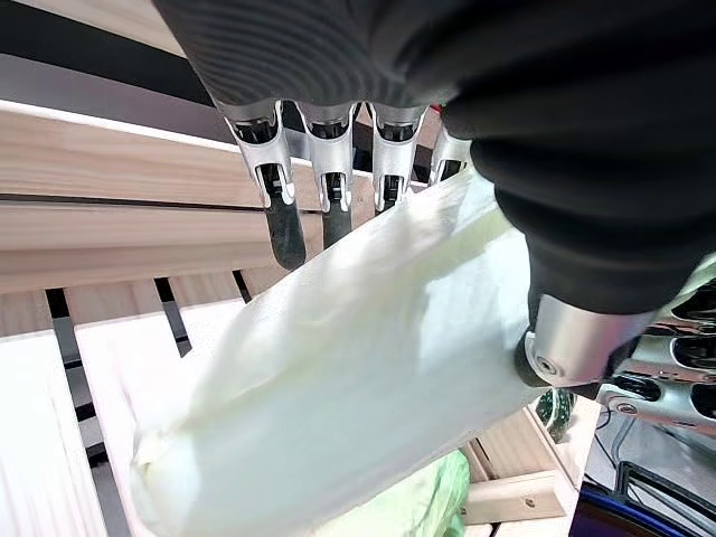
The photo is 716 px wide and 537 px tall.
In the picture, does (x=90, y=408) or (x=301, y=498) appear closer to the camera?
(x=301, y=498)

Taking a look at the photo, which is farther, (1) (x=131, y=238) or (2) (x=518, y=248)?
(1) (x=131, y=238)

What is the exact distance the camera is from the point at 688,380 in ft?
0.42

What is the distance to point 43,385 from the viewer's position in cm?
29.1

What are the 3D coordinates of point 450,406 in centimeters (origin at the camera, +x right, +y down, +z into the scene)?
(2.7, 3.8, 11.3)

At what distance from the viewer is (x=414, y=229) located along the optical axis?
0.12 meters

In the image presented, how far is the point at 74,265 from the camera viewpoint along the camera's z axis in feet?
1.10

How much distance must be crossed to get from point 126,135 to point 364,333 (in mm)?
250

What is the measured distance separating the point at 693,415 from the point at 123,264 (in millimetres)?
446

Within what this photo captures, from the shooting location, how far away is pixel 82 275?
342 millimetres

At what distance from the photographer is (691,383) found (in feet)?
0.41

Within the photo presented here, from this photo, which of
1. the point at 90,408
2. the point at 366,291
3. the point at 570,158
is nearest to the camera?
the point at 570,158

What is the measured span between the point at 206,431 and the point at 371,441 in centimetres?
5.4

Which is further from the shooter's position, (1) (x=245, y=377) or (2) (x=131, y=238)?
(2) (x=131, y=238)

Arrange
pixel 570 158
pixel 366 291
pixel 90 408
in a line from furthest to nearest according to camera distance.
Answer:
pixel 90 408
pixel 366 291
pixel 570 158

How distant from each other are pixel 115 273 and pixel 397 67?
403 mm

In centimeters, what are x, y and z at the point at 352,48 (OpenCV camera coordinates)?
(-0.2, -4.2, 6.1)

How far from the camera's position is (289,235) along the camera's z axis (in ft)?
0.48

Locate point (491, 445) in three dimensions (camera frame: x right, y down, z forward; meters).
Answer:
(0.162, 0.201, 0.452)

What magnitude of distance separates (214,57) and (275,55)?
1.5 centimetres

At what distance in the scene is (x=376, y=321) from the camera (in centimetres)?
11.0

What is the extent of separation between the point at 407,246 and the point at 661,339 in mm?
105

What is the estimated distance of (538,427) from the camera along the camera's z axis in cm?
43.0
